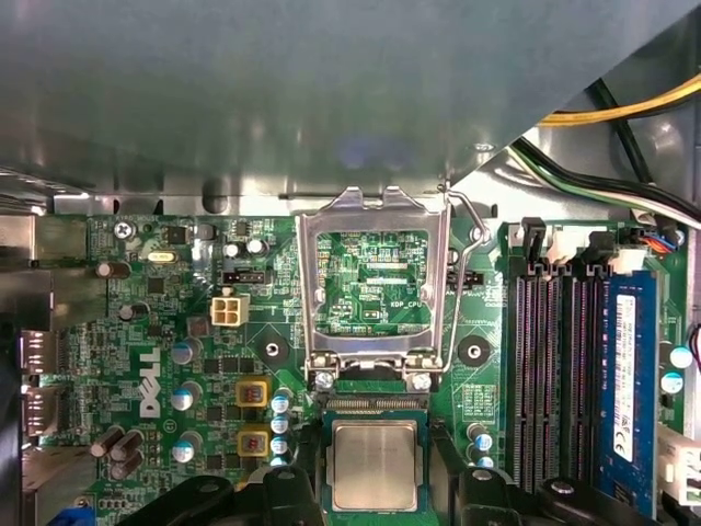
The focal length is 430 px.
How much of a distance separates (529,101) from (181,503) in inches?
4.06

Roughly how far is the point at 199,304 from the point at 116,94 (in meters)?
0.106

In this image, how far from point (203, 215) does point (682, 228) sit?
0.592 ft

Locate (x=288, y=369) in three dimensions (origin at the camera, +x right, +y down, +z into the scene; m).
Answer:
(-0.023, 0.038, 0.163)

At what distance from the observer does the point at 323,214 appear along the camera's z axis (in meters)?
0.137

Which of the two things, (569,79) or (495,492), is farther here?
(495,492)

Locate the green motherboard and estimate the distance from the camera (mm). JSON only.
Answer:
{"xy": [154, 330], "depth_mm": 162}

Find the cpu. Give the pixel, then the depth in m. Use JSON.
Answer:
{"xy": [375, 466], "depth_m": 0.152}

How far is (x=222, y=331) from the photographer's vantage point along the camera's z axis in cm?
16.3

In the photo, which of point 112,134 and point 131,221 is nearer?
point 112,134

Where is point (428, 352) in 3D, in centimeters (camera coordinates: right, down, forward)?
(2.9, 3.1, 16.0)

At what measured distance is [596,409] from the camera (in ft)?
0.513

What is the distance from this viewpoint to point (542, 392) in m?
0.159

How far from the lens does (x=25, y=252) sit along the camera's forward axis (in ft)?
0.442

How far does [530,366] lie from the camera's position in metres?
0.160

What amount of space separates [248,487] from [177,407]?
0.206ft

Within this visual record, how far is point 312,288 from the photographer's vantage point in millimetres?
147

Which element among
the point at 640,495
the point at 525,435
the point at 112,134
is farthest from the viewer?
the point at 525,435

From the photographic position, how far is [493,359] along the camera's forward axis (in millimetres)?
163
